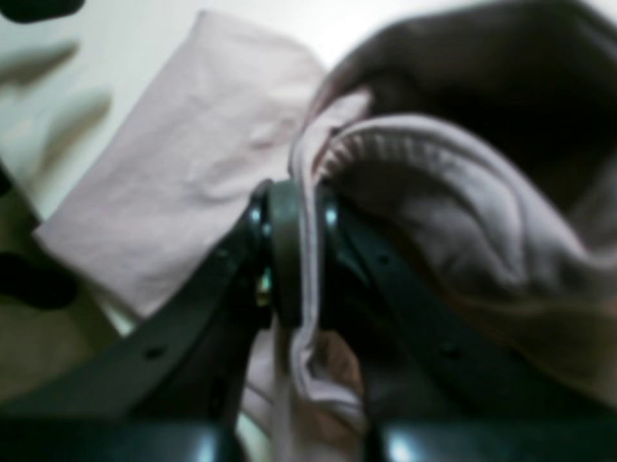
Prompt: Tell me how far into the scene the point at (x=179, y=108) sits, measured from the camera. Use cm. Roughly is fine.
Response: 23 centimeters

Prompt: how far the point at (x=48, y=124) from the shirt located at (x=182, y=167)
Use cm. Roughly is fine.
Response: 10 centimeters

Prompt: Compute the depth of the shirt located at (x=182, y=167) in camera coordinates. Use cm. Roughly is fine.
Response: 22 centimeters

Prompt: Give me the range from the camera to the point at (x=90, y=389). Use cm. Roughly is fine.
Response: 5 centimeters

